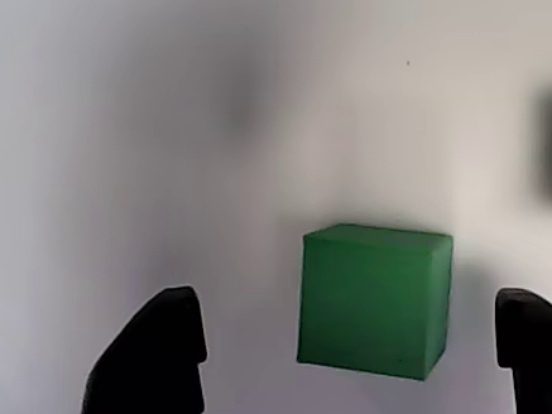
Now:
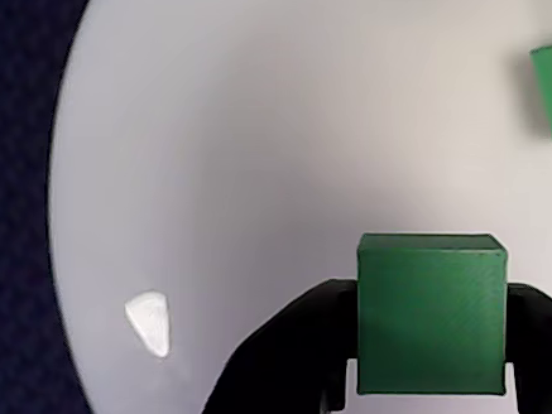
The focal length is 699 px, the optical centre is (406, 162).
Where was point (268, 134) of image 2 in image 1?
[197, 83]
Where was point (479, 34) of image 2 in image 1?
[516, 17]
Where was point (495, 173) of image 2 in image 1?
[493, 208]
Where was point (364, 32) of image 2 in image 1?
out of view
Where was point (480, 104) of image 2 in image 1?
[495, 110]
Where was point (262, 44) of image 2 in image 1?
out of view
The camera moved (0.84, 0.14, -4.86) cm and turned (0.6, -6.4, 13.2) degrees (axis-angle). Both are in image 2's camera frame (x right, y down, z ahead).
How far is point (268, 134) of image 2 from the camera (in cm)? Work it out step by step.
Same point in image 1: (197, 83)
Lens distortion: too large to triangulate
Depth by eye ≈ 18.2 cm
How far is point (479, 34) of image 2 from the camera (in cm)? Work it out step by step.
Same point in image 1: (516, 17)
Lens distortion: small
Without the rotation = (516, 17) rotated by (-0.6, 6.4, -13.2) degrees = (560, -9)
Parallax in x = 560 - 479 = 81 px
Pixels from centre = 560 - 406 = 154 px
Depth = (focal length · move right - pixels from centre · move ahead) / parallax = (699 · 0.84 - 154 · (-4.86)) / 81 = (587.16 - (-748.44)) / 81 = 1335.6 / 81 = 16.5 cm
